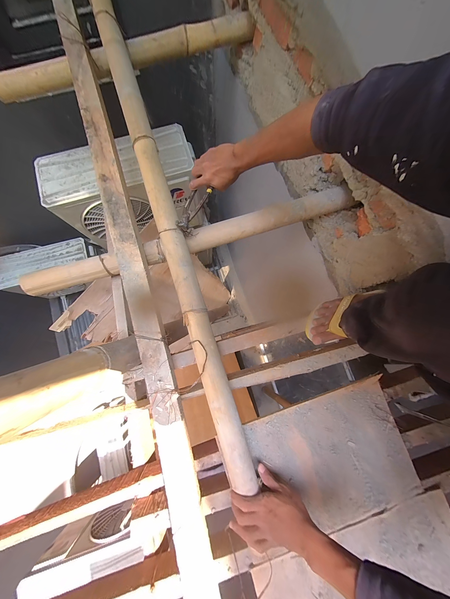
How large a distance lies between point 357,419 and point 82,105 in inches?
40.50

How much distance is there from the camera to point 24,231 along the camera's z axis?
129.4cm

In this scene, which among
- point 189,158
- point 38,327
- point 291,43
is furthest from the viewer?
point 38,327

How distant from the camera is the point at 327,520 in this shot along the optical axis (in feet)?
1.318

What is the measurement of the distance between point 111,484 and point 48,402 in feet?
1.106

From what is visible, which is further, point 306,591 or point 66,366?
point 306,591

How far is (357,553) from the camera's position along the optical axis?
1.266ft

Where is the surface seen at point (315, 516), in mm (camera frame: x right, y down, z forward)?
(186, 449, 401)

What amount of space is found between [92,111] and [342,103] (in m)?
0.618

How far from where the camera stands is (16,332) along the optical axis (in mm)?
1548

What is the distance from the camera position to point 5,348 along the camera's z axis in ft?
4.815

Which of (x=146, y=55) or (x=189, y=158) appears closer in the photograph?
(x=146, y=55)

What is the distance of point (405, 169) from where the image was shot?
20.3 cm

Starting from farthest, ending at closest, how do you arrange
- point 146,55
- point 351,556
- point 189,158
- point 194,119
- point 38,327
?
point 38,327 > point 194,119 > point 189,158 > point 146,55 > point 351,556

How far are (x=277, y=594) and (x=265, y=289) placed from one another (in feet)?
4.182

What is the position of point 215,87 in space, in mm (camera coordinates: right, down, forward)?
(-42, -982, 897)

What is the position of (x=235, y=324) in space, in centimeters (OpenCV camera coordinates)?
(10.9, 25.9, 200.9)

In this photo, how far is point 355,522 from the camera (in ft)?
1.319

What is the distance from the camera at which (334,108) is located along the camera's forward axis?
0.234 m

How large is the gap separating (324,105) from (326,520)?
72.2cm

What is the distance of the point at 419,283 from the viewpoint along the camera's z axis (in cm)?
18.4

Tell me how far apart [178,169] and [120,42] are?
32.6cm

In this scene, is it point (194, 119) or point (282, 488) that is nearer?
point (282, 488)
